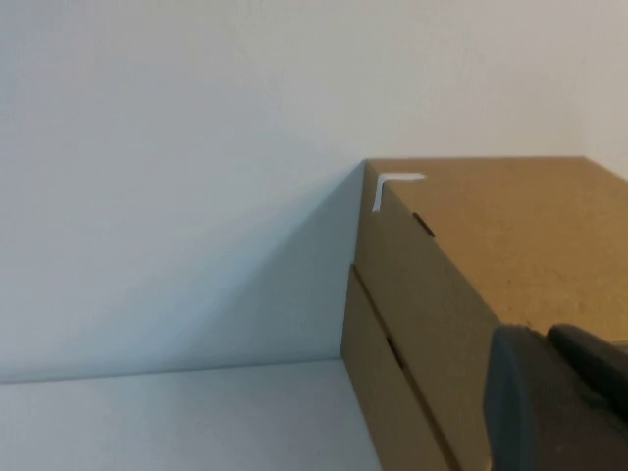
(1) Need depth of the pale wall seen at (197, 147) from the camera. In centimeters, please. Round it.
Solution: 59 centimeters
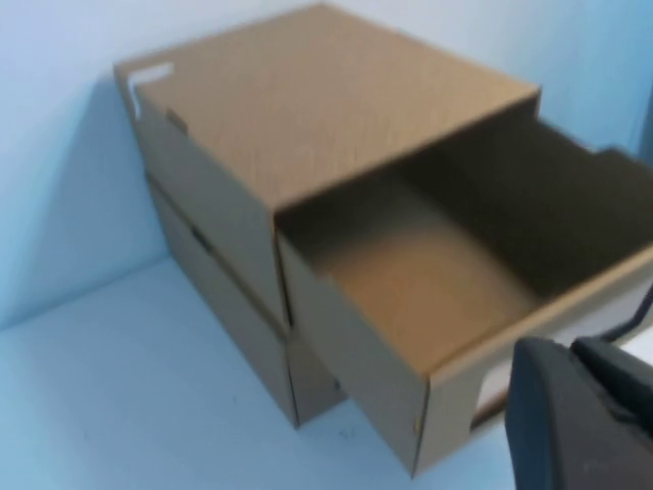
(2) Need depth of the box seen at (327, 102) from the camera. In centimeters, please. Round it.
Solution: 55 centimeters
